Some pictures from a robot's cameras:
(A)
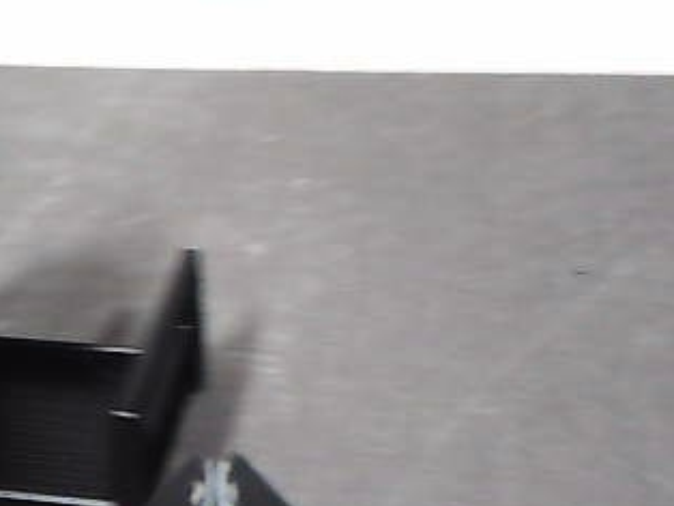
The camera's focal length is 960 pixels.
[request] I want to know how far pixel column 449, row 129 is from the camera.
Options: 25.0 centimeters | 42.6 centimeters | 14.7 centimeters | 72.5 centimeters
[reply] 72.5 centimeters
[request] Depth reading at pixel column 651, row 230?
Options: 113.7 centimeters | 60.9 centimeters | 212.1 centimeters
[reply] 60.9 centimeters
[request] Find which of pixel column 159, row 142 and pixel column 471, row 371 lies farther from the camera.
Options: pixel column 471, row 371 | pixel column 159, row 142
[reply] pixel column 159, row 142
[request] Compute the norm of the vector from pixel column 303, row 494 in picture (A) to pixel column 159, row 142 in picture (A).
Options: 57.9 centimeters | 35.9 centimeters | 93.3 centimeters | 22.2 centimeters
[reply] 35.9 centimeters
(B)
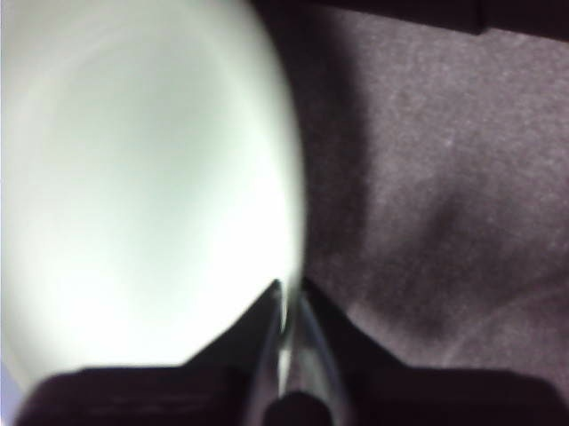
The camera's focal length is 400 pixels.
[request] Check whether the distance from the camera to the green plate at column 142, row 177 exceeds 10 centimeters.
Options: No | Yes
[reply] Yes
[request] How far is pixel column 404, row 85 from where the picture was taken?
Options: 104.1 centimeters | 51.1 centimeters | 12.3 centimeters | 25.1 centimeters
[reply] 12.3 centimeters
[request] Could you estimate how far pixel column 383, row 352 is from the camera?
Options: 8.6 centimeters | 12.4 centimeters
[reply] 8.6 centimeters
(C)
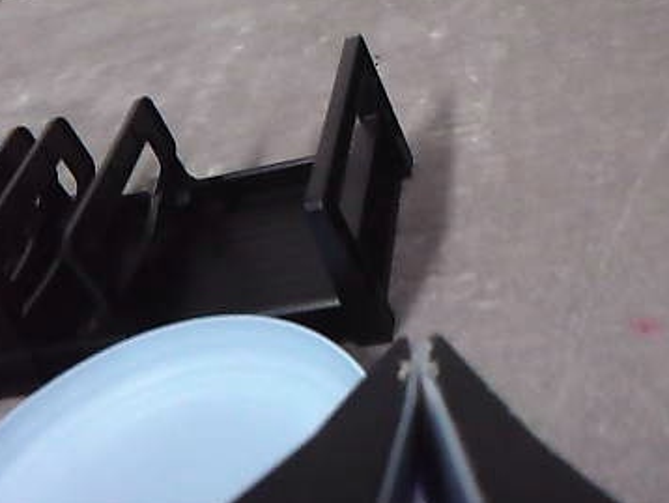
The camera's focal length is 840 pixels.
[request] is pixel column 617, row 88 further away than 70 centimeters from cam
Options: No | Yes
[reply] No
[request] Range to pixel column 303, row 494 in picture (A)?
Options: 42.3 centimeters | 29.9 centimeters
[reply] 42.3 centimeters
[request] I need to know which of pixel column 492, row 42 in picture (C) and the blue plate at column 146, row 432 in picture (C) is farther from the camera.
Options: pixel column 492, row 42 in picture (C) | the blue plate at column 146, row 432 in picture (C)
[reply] pixel column 492, row 42 in picture (C)
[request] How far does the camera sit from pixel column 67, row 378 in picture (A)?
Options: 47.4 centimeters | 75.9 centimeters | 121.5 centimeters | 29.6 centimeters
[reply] 47.4 centimeters
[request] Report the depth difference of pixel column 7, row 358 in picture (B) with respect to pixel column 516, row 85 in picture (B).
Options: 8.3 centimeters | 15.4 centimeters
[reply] 8.3 centimeters
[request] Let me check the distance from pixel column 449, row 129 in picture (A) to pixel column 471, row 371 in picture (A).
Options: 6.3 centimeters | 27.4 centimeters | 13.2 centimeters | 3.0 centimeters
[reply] 27.4 centimeters
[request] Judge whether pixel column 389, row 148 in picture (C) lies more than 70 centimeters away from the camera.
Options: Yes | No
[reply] No
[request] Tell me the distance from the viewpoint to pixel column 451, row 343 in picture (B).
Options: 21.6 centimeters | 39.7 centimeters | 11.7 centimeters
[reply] 11.7 centimeters
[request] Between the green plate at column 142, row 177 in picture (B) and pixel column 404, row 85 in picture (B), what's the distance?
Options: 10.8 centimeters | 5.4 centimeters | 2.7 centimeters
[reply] 10.8 centimeters
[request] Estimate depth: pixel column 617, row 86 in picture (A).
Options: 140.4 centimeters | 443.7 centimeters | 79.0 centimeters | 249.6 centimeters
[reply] 79.0 centimeters
